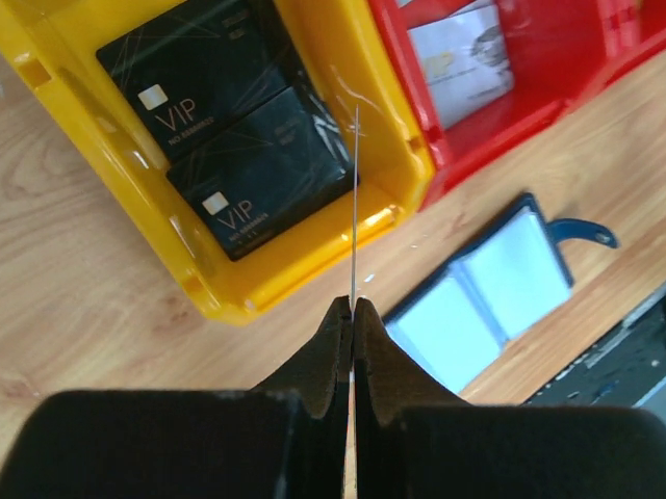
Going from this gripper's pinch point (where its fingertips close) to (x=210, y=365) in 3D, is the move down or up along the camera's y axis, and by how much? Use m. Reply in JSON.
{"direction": "down", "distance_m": 0.054}

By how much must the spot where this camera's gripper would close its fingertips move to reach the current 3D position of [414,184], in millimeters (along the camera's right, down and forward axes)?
(32, -50, 63)

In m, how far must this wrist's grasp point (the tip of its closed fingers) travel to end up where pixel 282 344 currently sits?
0.162

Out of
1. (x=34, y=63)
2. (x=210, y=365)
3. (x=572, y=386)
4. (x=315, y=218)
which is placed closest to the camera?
(x=34, y=63)

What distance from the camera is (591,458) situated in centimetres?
2.9

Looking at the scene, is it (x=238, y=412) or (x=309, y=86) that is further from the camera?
(x=309, y=86)

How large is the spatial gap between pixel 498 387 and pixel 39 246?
1.167ft

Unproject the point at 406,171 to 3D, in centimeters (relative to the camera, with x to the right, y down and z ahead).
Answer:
(3.5, -3.7, 21.0)

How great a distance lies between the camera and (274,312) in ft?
0.951

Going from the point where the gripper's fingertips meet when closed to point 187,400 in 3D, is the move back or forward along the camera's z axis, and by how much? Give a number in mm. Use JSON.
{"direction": "back", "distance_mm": 116}

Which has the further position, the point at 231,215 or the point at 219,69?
the point at 231,215

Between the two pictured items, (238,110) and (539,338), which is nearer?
(238,110)

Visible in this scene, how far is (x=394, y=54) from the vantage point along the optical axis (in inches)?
7.16

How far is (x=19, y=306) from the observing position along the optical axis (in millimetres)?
238

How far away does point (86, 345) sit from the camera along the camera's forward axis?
0.257 metres

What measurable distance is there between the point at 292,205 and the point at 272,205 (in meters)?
0.012

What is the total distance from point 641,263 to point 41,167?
0.470 m

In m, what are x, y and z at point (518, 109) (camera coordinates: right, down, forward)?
(0.112, -0.084, 0.265)

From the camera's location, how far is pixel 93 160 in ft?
0.519

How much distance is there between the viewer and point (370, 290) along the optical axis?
1.014 ft

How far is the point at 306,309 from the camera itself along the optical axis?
11.70 inches

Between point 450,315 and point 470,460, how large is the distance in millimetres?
307

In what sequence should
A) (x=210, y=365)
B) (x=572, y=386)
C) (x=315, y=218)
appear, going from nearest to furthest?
1. (x=315, y=218)
2. (x=210, y=365)
3. (x=572, y=386)

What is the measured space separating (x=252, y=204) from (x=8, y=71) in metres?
0.122

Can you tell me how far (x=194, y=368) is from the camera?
0.283 metres

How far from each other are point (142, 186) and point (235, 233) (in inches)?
3.51

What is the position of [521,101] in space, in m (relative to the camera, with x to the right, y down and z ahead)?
(0.116, -0.091, 0.270)
